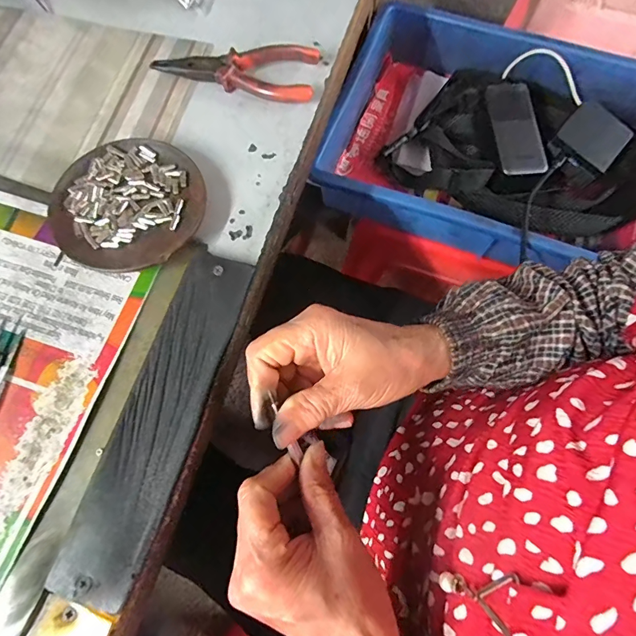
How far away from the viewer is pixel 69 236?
0.961 ft

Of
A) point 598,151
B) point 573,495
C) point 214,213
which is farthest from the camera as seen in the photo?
point 598,151

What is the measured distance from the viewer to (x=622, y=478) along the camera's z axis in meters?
0.18

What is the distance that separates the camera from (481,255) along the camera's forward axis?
47.4 cm

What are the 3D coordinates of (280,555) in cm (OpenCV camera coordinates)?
(-1.8, 11.6, 19.4)

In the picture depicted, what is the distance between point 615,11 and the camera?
2.044ft

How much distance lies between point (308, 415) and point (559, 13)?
2.805ft

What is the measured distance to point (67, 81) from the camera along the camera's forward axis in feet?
1.18

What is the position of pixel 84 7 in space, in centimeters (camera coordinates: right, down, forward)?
(-23.0, -30.6, 39.0)

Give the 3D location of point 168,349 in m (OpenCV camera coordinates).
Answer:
(-0.103, 0.021, 0.273)

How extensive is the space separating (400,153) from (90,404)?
465mm

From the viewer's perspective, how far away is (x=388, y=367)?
0.747 feet

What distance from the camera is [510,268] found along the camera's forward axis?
0.48 m

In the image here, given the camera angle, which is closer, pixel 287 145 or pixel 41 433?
pixel 41 433

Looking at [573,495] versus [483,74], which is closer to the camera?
[573,495]

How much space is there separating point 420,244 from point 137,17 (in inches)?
15.12

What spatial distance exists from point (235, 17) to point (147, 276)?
0.936 ft

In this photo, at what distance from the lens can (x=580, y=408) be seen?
0.692ft

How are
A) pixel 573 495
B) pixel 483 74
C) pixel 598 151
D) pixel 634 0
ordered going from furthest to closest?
pixel 634 0
pixel 483 74
pixel 598 151
pixel 573 495

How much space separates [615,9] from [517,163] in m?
0.42

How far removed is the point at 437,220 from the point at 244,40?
0.860ft

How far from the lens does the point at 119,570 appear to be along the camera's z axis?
23.3 centimetres

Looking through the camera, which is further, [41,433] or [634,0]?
[634,0]
